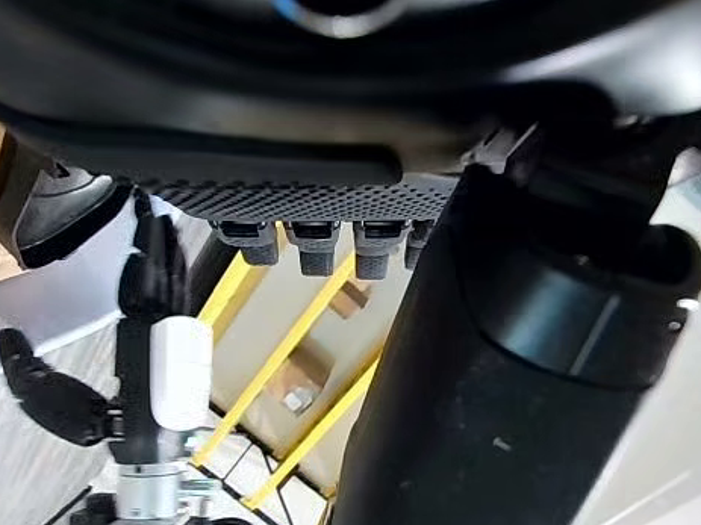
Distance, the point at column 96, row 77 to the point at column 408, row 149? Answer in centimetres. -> Estimated: 4.0 centimetres.
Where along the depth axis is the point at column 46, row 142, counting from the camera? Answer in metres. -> Its depth is about 0.066 metres.
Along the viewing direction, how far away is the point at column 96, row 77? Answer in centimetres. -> Approximately 5.7 centimetres.
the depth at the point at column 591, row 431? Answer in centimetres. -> Maybe 6.9 centimetres.
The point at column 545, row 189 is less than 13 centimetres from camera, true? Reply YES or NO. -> YES
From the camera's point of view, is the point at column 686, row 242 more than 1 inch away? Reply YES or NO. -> YES
